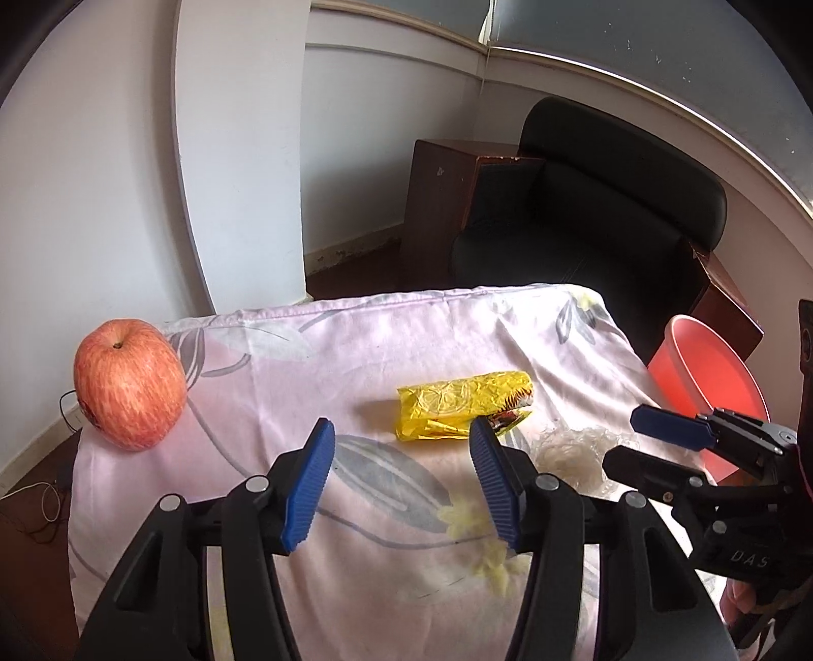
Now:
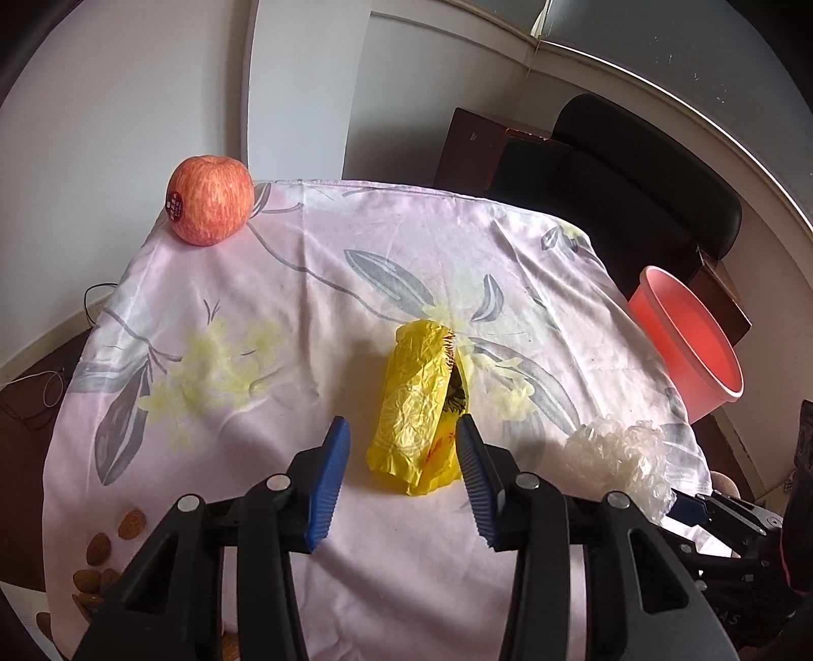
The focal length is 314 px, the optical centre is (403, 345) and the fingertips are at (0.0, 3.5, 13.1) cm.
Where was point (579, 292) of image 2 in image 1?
[609, 398]
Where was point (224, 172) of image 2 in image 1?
[129, 363]
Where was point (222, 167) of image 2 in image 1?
[124, 355]
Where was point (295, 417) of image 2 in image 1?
out of view
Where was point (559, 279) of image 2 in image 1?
[587, 388]
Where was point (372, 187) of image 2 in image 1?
[335, 309]
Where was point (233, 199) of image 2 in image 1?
[153, 398]
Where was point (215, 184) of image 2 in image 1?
[122, 390]
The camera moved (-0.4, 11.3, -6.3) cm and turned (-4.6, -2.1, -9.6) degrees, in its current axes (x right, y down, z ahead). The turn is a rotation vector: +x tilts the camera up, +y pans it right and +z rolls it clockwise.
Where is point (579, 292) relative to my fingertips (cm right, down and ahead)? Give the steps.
In image 1: (609, 398)
Lens distortion: too large to triangulate
Estimated depth ≈ 28.7 cm
Right of the camera ≈ 18.2 cm
Down from the camera ≈ -5.5 cm
Offset = (right, down, depth) − fingertips = (18.2, -5.5, 28.7) − (0.0, 3.5, 13.1) = (18.2, -9.0, 15.6) cm
Between the fingers? no
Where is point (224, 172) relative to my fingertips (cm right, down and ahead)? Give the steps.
In image 1: (129, 363)
Lens distortion: too large to triangulate
Estimated depth ≈ 19.2 cm
Right of the camera ≈ -14.3 cm
Down from the camera ≈ -13.8 cm
Offset = (right, down, depth) − fingertips = (-14.3, -13.8, 19.2) − (0.0, 3.5, 13.1) = (-14.3, -17.3, 6.1) cm
Between the fingers? no
